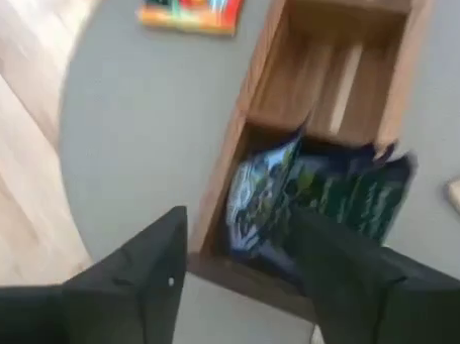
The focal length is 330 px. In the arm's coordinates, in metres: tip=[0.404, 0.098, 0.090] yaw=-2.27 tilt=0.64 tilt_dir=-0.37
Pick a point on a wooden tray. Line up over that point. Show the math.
Wooden tray: pixel (340, 40)
Where the gripper would land: (259, 227)
Error right in the image ≈ 0.052 m
Error up in the image ≈ 0.121 m
Image right, in the arm's axes = (cos(yaw), sin(yaw)) = (cos(-2.27), sin(-2.27)) = (-0.644, -0.765)
Image up, in the arm's axes = (-sin(yaw), cos(yaw)) = (0.765, -0.644)
Move = error right · image right + error up · image up = 0.052 · (-0.644, -0.765) + 0.121 · (0.765, -0.644) = (0.059, -0.118) m
Target = tip + move = (0.404, 0.098) + (0.059, -0.118) = (0.463, -0.020) m
Length of the move = √(0.059² + (-0.118)²) = 0.132 m
Already lined up (within 0.02 m)? 0.132 ≥ 0.02, so no
